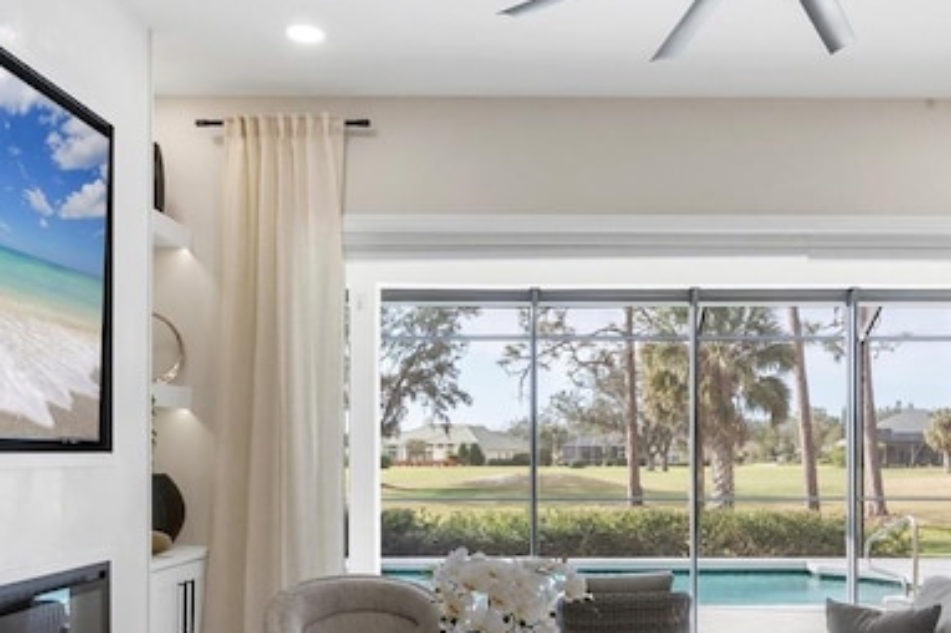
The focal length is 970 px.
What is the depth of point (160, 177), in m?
4.492
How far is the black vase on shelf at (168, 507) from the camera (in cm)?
451.6
